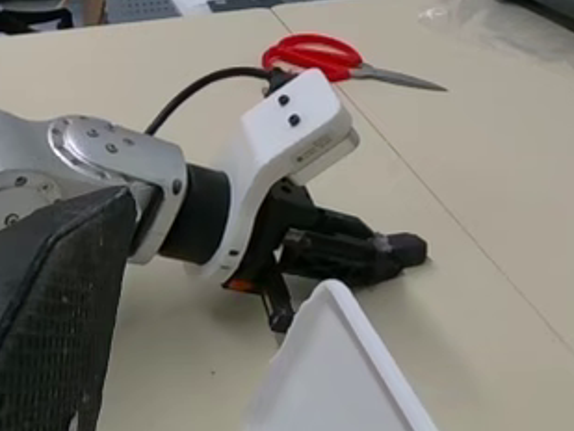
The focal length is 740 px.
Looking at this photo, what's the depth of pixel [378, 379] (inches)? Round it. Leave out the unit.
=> 9
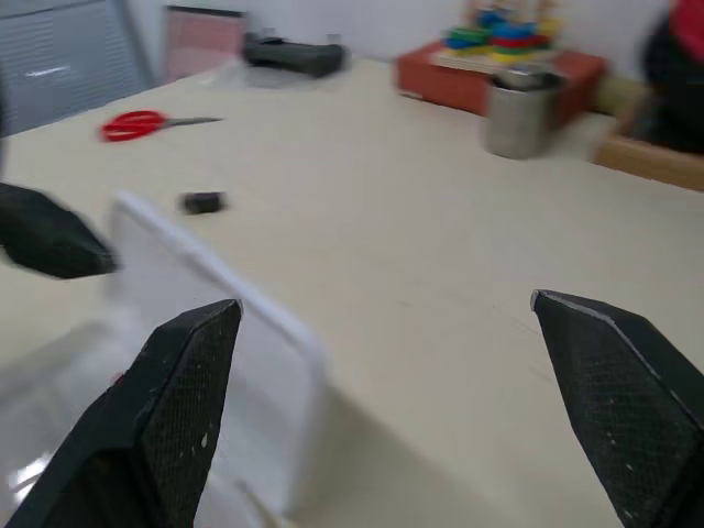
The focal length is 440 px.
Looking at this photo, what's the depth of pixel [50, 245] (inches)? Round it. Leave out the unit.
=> 5
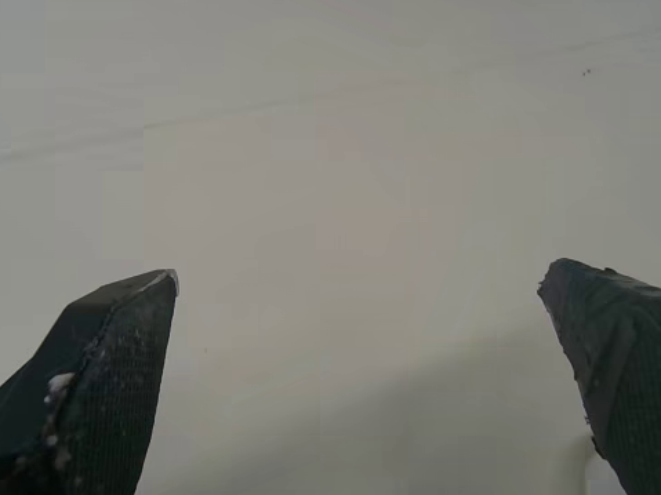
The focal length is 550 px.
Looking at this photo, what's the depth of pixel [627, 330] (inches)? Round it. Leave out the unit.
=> 3
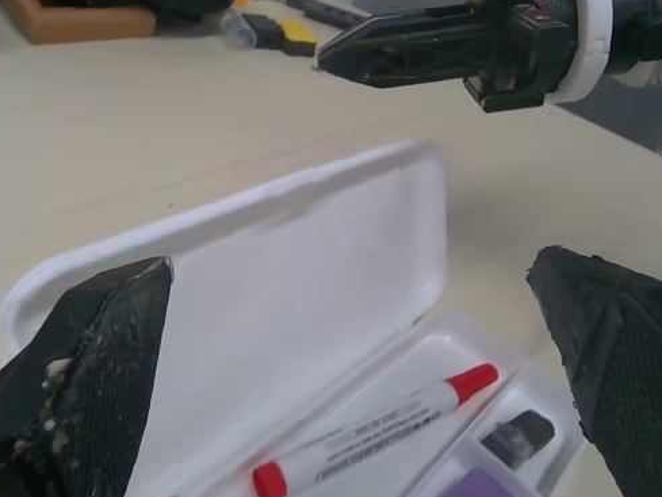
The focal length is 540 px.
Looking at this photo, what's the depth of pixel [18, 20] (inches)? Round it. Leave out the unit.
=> 19
